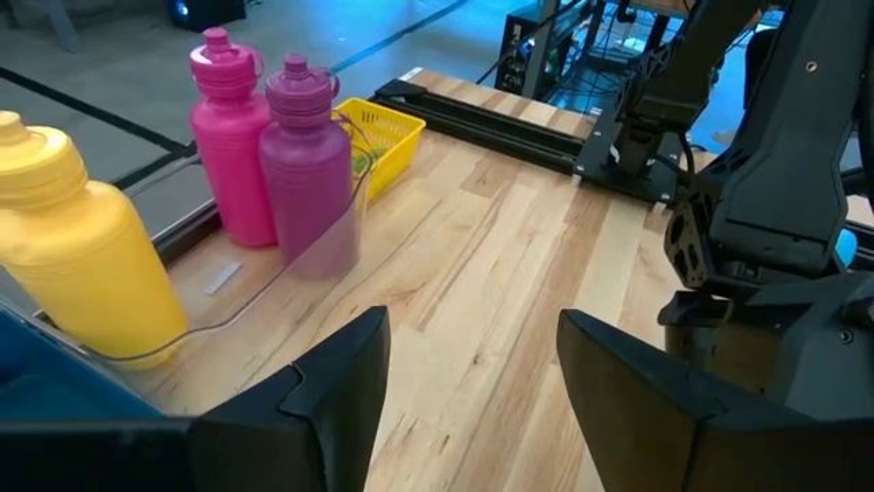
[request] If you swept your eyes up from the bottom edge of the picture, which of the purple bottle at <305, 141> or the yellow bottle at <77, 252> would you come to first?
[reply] the yellow bottle
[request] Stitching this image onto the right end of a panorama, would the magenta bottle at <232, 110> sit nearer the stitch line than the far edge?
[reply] yes
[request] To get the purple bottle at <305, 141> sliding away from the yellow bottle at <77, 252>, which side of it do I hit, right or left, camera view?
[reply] left
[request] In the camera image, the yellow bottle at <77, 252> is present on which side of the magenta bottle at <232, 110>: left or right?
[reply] left
